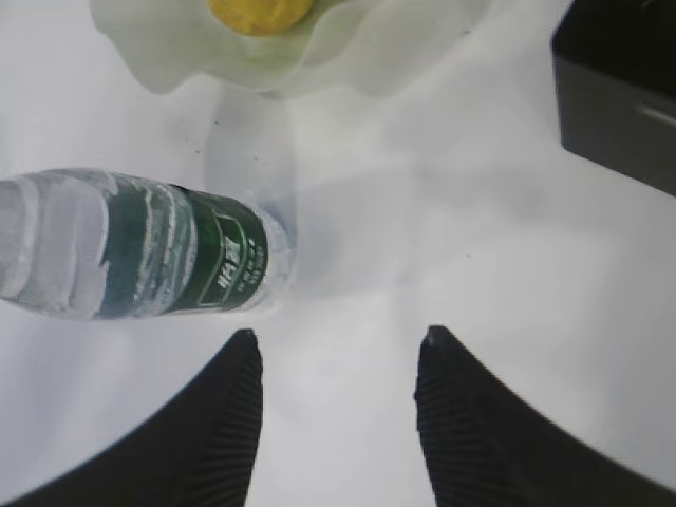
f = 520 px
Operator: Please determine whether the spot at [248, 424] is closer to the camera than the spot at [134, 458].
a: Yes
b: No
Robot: b
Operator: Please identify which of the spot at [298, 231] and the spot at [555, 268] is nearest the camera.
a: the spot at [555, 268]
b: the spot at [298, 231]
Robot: a
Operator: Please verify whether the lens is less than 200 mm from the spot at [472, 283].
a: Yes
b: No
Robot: b
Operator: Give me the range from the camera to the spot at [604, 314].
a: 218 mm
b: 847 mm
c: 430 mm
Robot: a
